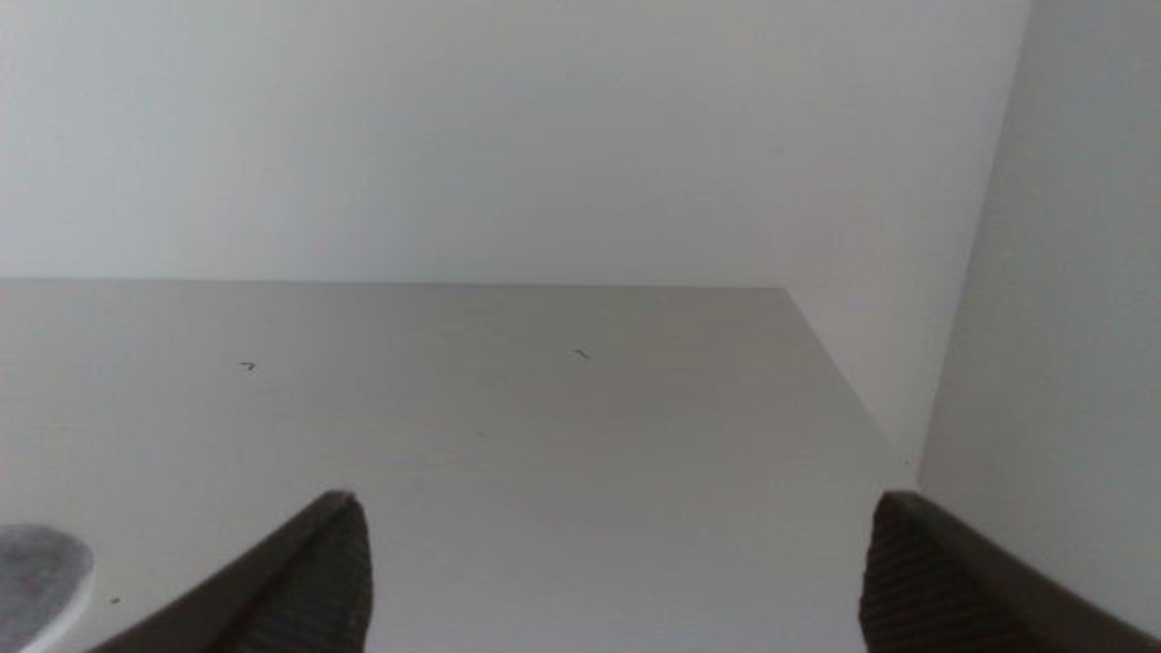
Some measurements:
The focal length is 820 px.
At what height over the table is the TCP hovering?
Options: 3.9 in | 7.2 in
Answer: 7.2 in
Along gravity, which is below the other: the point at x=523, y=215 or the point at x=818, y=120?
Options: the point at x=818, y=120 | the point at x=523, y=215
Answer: the point at x=523, y=215
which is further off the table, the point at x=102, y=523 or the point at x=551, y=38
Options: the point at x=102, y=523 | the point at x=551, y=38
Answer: the point at x=551, y=38
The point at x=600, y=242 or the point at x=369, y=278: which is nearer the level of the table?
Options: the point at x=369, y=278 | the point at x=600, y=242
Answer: the point at x=369, y=278
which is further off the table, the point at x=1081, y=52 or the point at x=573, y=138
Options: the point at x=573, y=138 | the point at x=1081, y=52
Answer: the point at x=1081, y=52
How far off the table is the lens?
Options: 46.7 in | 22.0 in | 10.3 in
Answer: 10.3 in
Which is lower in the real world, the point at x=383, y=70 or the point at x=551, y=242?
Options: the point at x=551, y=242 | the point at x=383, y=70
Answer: the point at x=551, y=242
